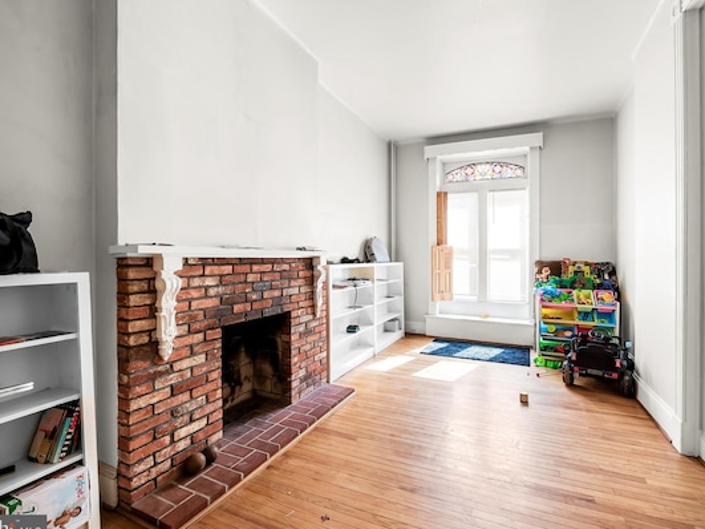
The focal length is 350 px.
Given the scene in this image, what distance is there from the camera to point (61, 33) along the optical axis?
74.1 inches

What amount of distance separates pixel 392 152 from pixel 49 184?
184 inches

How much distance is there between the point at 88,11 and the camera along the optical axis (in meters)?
1.98

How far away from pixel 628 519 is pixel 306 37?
158 inches

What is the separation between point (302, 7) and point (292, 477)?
10.9 ft

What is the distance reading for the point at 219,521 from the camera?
71.5 inches

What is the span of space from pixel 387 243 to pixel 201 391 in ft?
13.0

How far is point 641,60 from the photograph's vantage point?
2.87 metres

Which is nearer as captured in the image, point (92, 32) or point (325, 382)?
point (92, 32)

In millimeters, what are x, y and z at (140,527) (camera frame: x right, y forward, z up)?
(-1033, 1810, -1290)

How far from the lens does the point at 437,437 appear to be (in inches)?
99.0

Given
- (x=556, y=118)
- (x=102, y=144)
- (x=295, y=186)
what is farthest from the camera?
(x=556, y=118)

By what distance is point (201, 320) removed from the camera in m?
2.26

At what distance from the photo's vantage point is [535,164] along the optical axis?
480cm

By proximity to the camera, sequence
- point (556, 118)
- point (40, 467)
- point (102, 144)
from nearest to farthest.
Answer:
point (40, 467) → point (102, 144) → point (556, 118)

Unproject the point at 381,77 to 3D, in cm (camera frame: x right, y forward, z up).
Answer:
(33, 370, 201)

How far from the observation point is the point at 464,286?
18.2ft

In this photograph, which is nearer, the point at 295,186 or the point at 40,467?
the point at 40,467

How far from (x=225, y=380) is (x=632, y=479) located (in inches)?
114

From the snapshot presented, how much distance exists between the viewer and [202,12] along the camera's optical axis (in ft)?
7.51

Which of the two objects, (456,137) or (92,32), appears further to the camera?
(456,137)

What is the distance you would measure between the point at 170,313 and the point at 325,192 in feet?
8.33

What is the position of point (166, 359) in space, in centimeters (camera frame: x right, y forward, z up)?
(-102, 203, -53)
